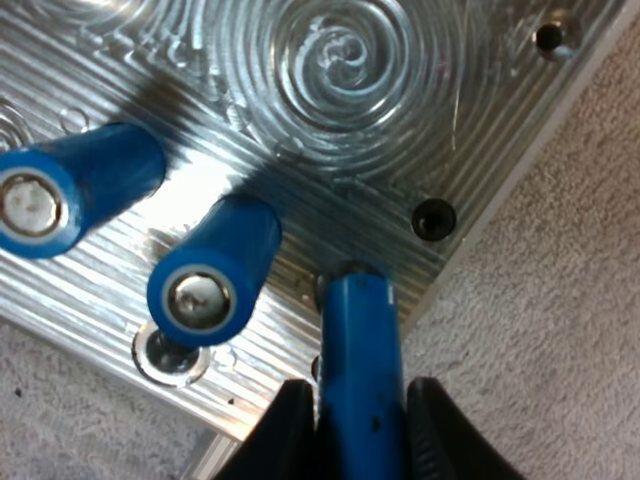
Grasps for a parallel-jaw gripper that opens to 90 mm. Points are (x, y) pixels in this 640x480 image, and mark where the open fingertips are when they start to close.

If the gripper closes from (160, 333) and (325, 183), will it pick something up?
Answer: Yes

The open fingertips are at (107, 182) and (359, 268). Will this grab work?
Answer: No

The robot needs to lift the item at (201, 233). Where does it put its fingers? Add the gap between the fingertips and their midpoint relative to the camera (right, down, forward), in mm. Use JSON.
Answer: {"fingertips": [[153, 242], [304, 257]], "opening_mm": 32, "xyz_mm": [-21, 0, 131]}

